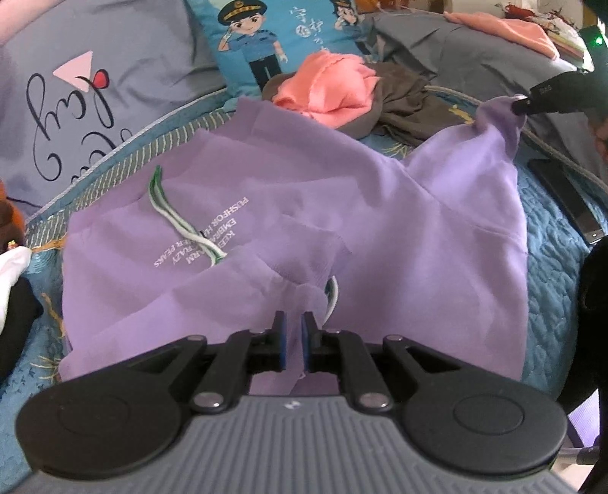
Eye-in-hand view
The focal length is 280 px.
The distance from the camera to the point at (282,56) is 471 millimeters.
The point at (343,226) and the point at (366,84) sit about 287 millimeters from each other.
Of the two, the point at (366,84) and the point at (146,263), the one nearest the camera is the point at (146,263).
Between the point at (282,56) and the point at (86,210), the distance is 461 millimeters.
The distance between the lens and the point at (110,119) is 491 millimeters.
